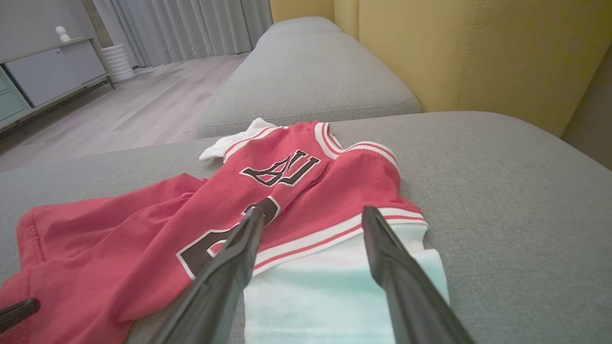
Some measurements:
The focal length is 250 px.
Operator: Please compare the surface at (x=351, y=194) and the mustard-yellow backrest located at (x=464, y=45) and say which is nearer to the camera.
Robot: The surface at (x=351, y=194).
Operator: Please compare the surface at (x=181, y=47) and the surface at (x=569, y=60) and say which is nearer to the camera.
Robot: The surface at (x=569, y=60).
Operator: Please compare the surface at (x=304, y=28) and the surface at (x=527, y=47) and say which is nearer to the camera.
Robot: The surface at (x=527, y=47).
Operator: Please compare the surface at (x=112, y=12) and the surface at (x=447, y=219) and say which is nearer to the camera.
Robot: The surface at (x=447, y=219).
Operator: What is the direct line distance between the mustard-yellow backrest located at (x=464, y=45) and the surface at (x=447, y=219)? A rough figure will do.
Robot: 43 cm.
Operator: Checking: how far is the surface at (x=351, y=194) from the surface at (x=569, y=60)? A rough figure will do.
Robot: 56 cm.
Operator: Tell me how far it is between the surface at (x=112, y=12) and the surface at (x=527, y=47). A rough figure will do.
Robot: 414 cm.
